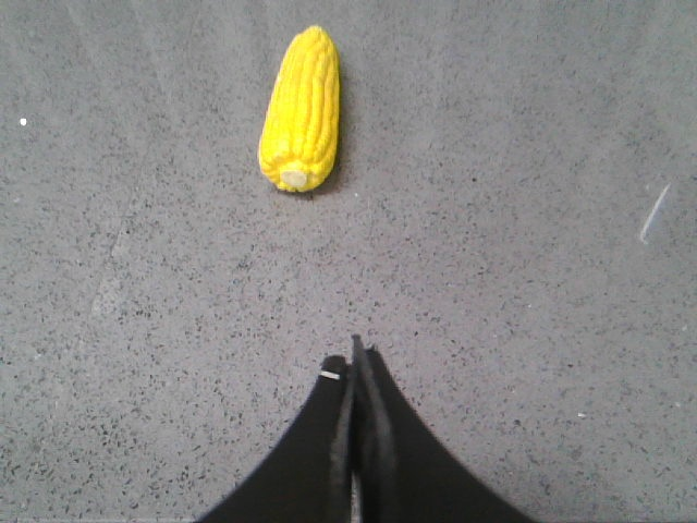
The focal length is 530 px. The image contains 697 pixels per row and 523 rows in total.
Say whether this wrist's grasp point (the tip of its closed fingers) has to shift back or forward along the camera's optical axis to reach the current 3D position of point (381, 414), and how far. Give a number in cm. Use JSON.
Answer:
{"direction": "back", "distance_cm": 3.0}

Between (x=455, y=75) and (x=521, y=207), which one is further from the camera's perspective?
(x=455, y=75)

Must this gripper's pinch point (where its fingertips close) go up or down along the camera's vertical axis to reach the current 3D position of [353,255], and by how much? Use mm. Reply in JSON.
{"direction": "up", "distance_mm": 28}

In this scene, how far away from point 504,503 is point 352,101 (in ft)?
1.322

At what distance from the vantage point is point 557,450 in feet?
0.844

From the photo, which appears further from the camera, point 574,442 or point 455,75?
point 455,75

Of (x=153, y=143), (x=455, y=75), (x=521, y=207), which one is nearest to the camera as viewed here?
(x=521, y=207)

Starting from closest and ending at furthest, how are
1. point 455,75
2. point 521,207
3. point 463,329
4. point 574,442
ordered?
point 574,442 → point 463,329 → point 521,207 → point 455,75

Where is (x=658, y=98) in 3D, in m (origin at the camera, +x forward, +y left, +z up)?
(0.431, -0.249, 0.119)

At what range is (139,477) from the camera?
25.4 centimetres

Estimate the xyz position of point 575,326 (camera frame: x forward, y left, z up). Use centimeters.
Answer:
(30.0, -12.8, -4.3)

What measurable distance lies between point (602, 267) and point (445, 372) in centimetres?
12.3

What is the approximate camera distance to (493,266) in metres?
0.327

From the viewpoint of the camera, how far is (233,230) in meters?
0.351

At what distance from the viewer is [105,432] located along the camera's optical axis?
268mm

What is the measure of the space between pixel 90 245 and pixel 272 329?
13.7cm

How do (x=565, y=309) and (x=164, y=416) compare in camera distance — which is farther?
(x=565, y=309)

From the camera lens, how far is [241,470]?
255 millimetres

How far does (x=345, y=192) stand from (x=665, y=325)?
20.8 cm

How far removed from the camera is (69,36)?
1.677ft

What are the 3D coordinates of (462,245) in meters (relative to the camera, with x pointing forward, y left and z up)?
(0.339, -0.074, 0.002)

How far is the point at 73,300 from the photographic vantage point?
319 millimetres

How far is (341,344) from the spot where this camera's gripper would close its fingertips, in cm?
18.0

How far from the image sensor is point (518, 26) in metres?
0.507

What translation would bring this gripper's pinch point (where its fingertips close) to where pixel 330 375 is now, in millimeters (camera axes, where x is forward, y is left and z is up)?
(-15, 6, 8)

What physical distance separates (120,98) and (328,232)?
228 mm

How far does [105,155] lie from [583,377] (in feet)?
1.149
